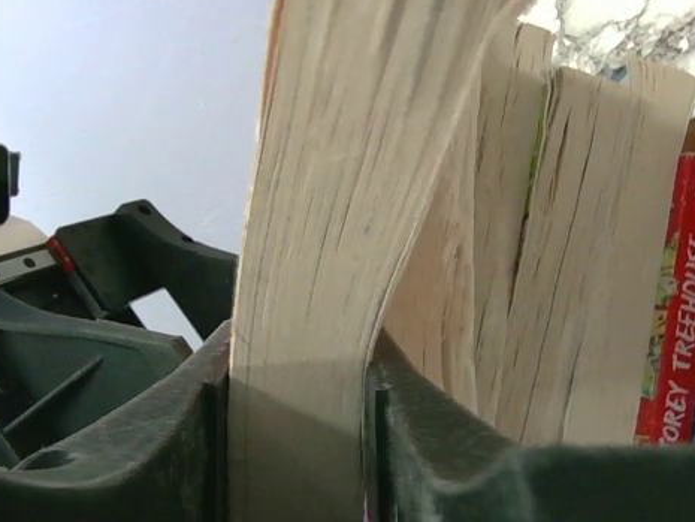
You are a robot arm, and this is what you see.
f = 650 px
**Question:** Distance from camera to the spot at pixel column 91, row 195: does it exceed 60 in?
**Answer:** No

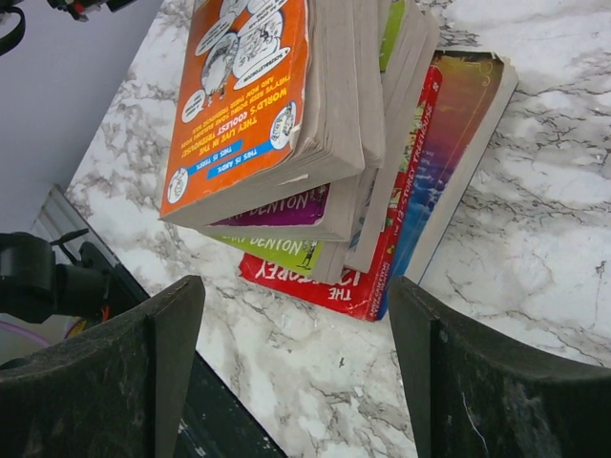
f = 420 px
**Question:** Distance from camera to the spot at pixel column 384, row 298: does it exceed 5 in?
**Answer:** Yes

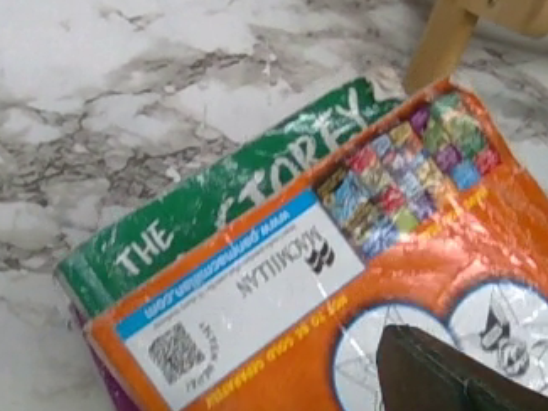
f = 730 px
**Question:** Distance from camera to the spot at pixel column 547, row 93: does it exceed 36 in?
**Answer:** No

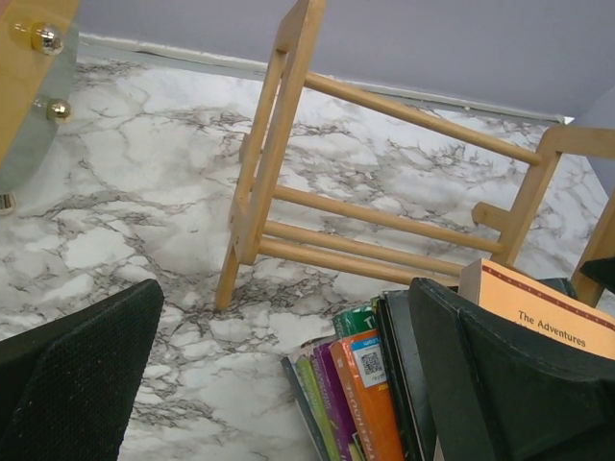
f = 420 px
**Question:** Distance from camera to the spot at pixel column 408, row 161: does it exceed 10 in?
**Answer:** Yes

